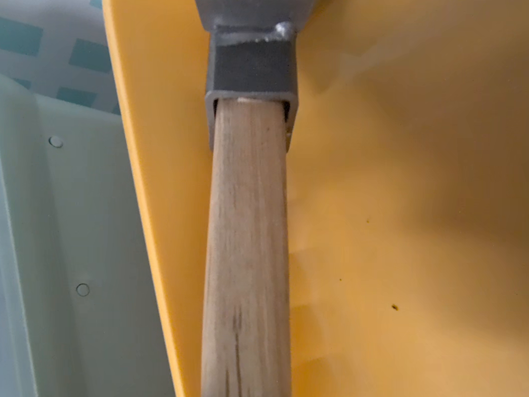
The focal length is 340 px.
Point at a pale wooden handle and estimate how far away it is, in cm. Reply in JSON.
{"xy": [246, 385], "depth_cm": 8.0}
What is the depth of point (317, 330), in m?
0.145
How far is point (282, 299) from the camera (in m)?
0.088
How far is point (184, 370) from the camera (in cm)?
11.8
